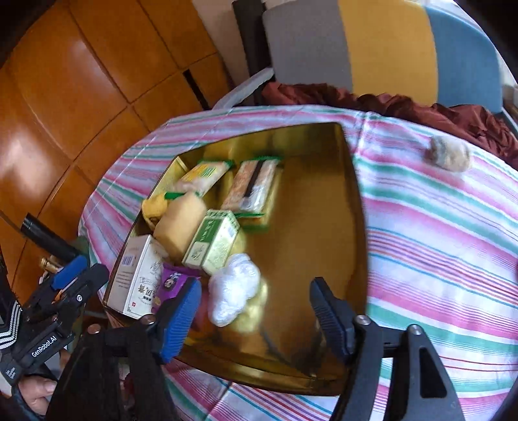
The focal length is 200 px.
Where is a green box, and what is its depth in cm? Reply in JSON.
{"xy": [210, 243], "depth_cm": 19.7}
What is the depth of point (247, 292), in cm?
16.3
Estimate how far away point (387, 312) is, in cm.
13.3
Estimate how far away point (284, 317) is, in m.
0.17
